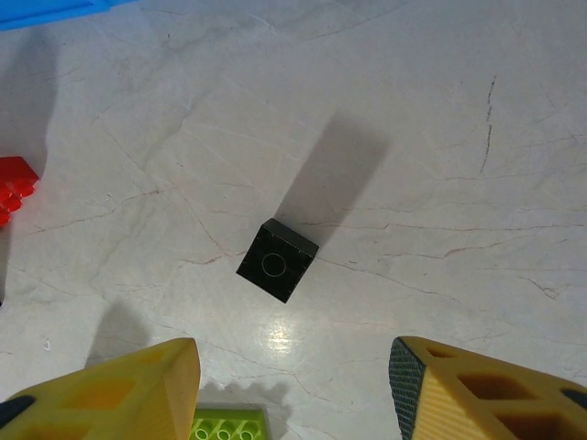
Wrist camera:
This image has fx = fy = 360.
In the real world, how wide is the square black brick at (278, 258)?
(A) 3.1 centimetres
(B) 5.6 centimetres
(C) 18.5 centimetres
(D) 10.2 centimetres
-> A
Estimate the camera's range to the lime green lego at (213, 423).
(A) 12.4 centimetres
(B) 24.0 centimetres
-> B
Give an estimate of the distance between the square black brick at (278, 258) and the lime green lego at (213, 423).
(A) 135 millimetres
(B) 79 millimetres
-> A
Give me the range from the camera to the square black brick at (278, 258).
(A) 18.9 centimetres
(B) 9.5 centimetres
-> A
